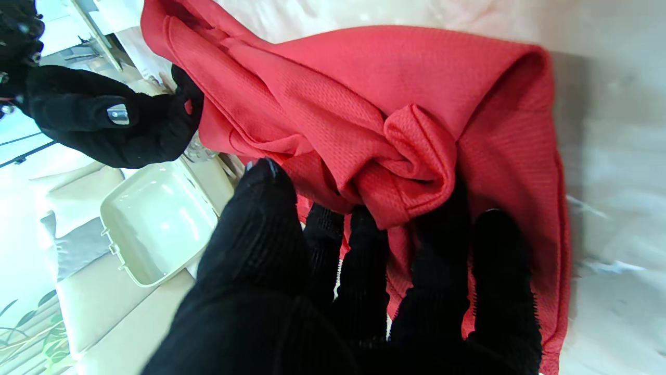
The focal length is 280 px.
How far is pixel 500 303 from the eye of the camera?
0.320 ft

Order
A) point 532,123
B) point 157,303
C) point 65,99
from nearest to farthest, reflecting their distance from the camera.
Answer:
point 532,123
point 65,99
point 157,303

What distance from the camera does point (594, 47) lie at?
6.6 cm

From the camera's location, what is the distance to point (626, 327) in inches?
4.00

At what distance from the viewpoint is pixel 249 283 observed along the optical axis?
0.061 m

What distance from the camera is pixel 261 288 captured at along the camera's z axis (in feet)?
0.199

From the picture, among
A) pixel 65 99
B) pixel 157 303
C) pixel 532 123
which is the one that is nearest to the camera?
pixel 532 123

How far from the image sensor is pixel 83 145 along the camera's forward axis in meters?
0.227

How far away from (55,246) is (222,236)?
0.875 metres

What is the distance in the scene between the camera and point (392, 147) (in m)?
0.110

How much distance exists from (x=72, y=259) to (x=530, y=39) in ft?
2.868

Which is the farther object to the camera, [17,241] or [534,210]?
[17,241]

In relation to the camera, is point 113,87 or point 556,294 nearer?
point 556,294

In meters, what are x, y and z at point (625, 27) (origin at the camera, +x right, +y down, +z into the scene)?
(0.063, -0.036, 0.061)

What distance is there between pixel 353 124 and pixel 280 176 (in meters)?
0.045

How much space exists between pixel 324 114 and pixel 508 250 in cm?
8.8

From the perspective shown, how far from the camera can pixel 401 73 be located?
0.320 ft

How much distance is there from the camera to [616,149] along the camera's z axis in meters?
0.075

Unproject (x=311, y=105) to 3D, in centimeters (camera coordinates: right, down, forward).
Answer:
(-1.1, -3.7, 12.3)

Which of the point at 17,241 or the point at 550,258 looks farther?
the point at 17,241

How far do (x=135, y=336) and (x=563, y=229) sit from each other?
2.151 ft

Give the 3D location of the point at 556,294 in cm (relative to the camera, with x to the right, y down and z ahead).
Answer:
(8.5, 4.0, 10.9)

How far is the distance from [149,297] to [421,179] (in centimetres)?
64.6
